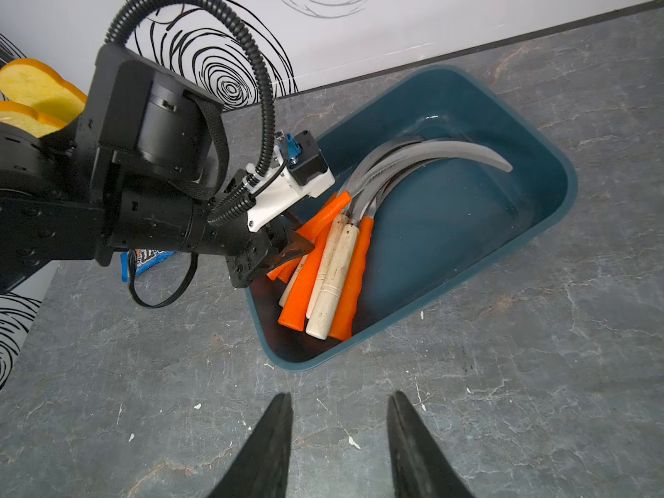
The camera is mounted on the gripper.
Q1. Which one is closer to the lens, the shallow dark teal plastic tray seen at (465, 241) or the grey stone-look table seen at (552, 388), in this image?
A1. the grey stone-look table

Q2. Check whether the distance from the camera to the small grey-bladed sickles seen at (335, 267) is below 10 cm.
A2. nope

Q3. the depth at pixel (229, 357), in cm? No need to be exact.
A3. around 40 cm

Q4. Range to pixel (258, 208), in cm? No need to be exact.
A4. around 24 cm

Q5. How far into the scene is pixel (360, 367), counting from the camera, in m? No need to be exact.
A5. around 0.33 m

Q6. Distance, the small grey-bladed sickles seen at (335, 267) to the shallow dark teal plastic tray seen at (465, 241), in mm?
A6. around 158 mm

